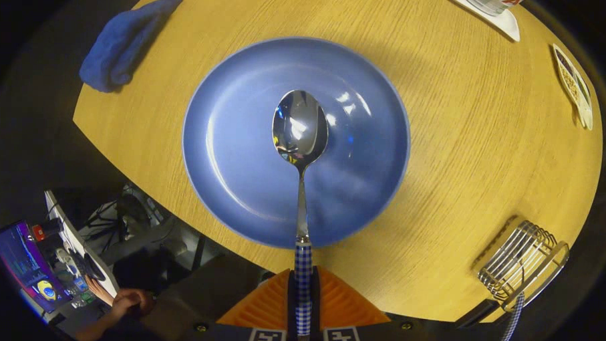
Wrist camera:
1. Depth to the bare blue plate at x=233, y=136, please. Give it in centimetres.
20.4cm
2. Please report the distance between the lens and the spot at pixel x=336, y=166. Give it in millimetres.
195mm
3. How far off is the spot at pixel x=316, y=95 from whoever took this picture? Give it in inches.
7.4in
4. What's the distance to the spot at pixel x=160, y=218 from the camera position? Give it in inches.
28.4in
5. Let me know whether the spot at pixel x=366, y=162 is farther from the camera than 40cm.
no
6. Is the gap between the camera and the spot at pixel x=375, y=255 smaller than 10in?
yes
